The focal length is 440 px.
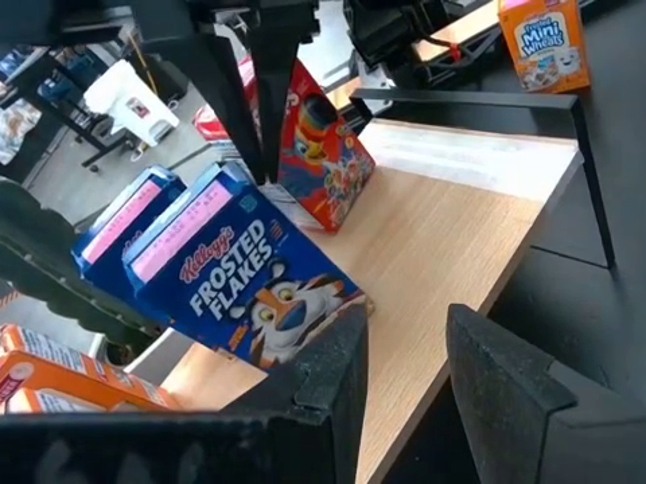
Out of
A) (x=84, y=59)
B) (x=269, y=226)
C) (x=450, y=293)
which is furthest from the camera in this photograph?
(x=84, y=59)

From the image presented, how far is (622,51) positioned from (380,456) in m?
0.519

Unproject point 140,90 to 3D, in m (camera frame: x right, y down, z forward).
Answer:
(-1.390, -1.163, 3.506)

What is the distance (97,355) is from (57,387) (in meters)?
0.215

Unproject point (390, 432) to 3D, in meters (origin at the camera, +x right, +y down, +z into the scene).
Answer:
(0.034, 0.096, 0.216)

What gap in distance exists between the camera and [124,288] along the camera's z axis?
25.8 centimetres

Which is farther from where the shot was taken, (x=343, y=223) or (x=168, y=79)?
(x=168, y=79)

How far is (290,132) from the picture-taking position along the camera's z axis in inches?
11.56

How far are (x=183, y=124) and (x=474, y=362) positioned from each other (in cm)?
393.6

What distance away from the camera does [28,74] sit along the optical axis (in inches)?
139.95

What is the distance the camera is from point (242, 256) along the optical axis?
0.711ft

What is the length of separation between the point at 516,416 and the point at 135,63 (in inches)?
162.22

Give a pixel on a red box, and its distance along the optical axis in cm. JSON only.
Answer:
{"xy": [326, 135], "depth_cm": 31.2}

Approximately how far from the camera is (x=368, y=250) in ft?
1.000

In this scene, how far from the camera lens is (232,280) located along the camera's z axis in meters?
0.218

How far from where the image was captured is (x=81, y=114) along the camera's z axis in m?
3.961

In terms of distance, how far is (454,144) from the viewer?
0.314 m

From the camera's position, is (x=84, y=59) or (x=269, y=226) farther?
(x=84, y=59)
